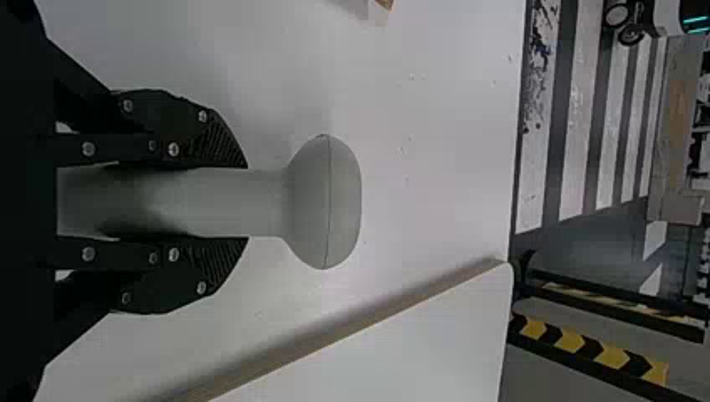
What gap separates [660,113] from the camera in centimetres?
492.6

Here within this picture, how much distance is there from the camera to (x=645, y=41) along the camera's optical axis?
3.96 meters

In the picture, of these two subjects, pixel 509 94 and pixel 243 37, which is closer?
pixel 243 37

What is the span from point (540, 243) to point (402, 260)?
253.2 cm

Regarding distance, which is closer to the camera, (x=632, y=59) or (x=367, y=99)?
(x=367, y=99)

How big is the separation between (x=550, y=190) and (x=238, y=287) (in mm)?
2728

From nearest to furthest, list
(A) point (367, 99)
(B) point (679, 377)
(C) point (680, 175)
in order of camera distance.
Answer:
1. (A) point (367, 99)
2. (B) point (679, 377)
3. (C) point (680, 175)

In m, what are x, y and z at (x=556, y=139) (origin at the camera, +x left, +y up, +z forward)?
(-1.375, 0.418, 2.538)

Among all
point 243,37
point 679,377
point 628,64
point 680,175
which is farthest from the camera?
point 680,175

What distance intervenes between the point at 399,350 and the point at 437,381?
86 mm

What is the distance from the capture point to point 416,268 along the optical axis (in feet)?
1.16

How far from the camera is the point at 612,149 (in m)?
3.52

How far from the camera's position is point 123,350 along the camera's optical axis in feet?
0.62

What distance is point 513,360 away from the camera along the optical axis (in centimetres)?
208.5

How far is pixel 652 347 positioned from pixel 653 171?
14.172ft

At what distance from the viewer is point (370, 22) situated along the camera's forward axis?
0.28 metres

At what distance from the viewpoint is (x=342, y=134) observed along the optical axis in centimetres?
27.4

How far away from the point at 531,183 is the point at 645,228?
418.4 cm

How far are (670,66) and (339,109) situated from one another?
656.3 cm

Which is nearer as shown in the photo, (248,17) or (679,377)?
(248,17)

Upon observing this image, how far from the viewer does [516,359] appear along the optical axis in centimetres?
206.0

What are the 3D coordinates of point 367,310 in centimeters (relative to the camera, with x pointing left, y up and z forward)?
(-0.6, -9.6, 31.4)

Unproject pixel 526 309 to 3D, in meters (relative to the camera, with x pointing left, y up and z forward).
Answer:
(-1.009, -0.668, 2.202)
